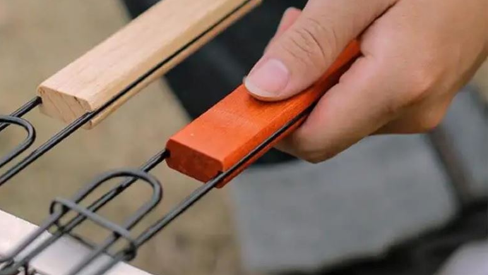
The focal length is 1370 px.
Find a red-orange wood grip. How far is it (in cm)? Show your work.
Location: (242, 126)
Edge pixels: (169, 166), (358, 54)
Apparent size = sqrt((358 - 169)**2 + (166 - 54)**2) = 220 px
Real size ~ 9.2 cm
Distance = focal length * real size / apparent size = 1370 * 9.2 / 220 = 57.3 cm
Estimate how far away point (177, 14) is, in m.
0.648
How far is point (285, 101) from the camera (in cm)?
60.1
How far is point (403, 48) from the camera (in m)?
0.627
